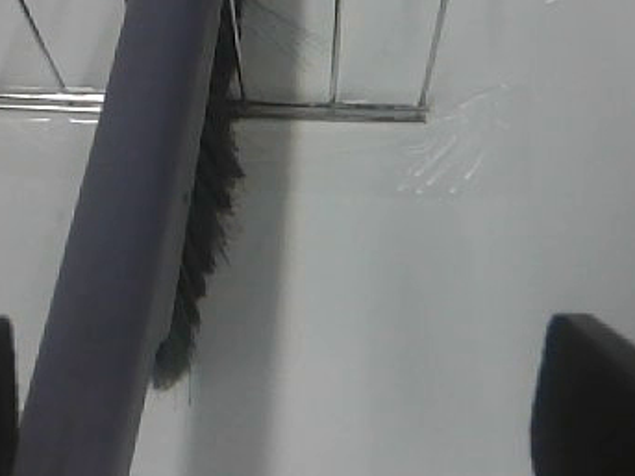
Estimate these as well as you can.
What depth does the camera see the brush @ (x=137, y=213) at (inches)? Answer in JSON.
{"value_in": 9.9}
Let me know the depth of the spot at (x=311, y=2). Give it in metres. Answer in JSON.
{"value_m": 0.397}
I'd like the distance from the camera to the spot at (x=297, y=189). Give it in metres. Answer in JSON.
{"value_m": 0.378}
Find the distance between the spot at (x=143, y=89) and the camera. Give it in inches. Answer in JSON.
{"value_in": 10.7}
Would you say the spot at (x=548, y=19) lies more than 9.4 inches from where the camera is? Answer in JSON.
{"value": true}
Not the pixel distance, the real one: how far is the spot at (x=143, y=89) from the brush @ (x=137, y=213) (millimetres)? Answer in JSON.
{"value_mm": 43}
